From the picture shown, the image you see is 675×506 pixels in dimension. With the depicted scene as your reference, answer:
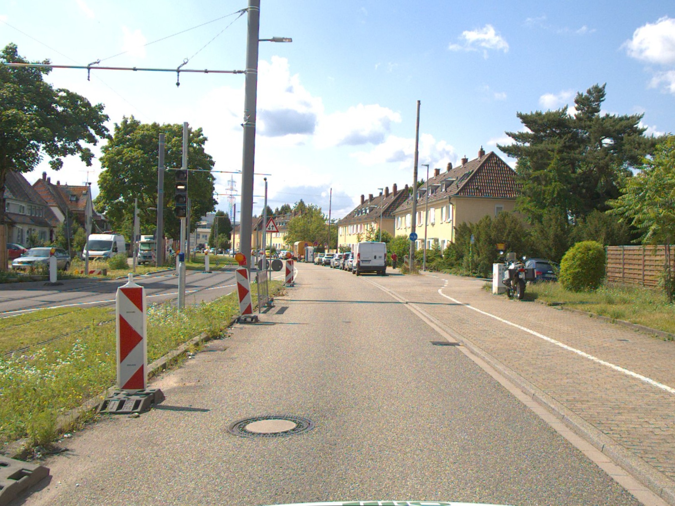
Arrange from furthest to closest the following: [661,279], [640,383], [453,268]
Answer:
[453,268] → [661,279] → [640,383]

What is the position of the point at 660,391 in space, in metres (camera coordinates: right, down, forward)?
(3.67, 1.49, 7.62)

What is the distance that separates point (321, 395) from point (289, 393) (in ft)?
1.20

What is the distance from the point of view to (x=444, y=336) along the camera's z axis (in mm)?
12828

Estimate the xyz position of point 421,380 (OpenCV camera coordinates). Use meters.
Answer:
(1.01, 1.47, 8.22)

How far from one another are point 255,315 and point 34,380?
32.6 ft

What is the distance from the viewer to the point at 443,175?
74.5 m

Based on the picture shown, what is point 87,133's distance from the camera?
33322 millimetres

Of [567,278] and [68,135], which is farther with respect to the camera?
[68,135]

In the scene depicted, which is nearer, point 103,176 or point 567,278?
point 567,278

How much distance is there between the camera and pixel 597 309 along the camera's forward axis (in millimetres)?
16365

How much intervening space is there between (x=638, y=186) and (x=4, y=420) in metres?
17.6

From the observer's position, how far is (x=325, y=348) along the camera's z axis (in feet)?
35.9

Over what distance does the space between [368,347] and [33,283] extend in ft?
75.0

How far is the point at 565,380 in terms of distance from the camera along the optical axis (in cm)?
820

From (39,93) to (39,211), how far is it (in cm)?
4958

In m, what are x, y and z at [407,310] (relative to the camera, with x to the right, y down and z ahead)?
(1.91, 1.49, 18.52)

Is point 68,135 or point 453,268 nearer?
point 68,135

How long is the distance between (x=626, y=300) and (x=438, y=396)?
14846mm

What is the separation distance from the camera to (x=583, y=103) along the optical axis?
55.9 meters

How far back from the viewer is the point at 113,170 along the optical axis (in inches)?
2331

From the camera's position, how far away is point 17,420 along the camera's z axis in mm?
5607

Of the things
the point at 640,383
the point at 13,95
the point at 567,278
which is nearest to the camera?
the point at 640,383
